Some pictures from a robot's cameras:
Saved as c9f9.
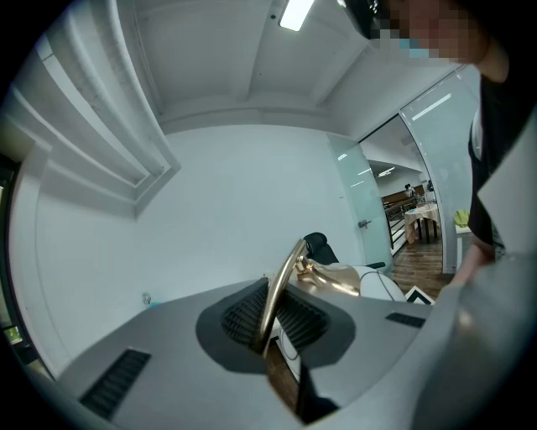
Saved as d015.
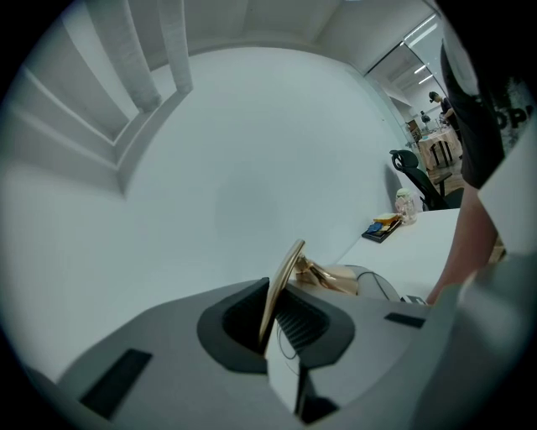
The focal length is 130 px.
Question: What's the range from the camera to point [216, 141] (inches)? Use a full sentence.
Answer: The distance between the lens and point [216, 141] is 19.0 inches.

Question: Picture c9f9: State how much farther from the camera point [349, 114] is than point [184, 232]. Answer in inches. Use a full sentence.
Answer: Along the optical axis, point [349, 114] is offset behind point [184, 232] by 30.0 inches.

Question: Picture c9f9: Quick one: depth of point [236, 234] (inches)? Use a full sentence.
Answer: The depth at point [236, 234] is 42.2 inches.

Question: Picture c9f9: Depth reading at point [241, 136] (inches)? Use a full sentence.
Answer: Measured from the camera, point [241, 136] is 49.2 inches away.

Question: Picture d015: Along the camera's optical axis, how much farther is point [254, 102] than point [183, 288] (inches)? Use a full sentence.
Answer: From the camera, point [254, 102] is more distant than point [183, 288] by 4.5 inches.

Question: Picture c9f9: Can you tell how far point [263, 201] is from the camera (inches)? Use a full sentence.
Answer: Seen from the camera, point [263, 201] lies at a depth of 46.8 inches.

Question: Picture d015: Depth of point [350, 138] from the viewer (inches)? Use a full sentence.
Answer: Relative to the camera, point [350, 138] sits at a depth of 26.8 inches.

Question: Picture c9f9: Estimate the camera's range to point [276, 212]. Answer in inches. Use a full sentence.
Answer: Measured from the camera, point [276, 212] is 47.3 inches away.

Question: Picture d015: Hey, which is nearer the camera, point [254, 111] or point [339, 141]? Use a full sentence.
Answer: Between point [254, 111] and point [339, 141], the one that comes first in depth is point [254, 111].

